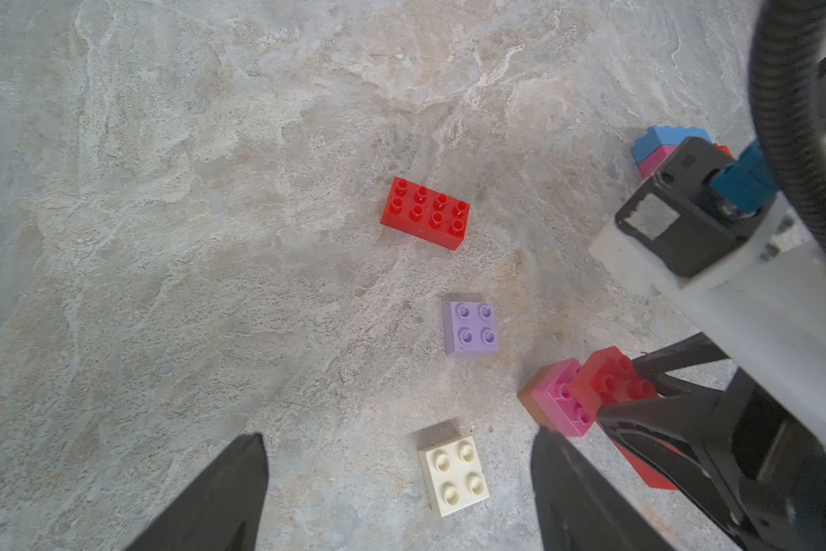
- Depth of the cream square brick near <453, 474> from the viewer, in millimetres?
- 224 millimetres.
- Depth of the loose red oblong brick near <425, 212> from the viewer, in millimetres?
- 284 millimetres.
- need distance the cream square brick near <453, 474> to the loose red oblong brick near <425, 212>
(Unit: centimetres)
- 15.5 centimetres.
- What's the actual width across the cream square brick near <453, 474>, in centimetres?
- 3.3 centimetres.
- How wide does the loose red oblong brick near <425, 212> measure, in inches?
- 1.4 inches.
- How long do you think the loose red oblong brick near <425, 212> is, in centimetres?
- 6.1 centimetres.
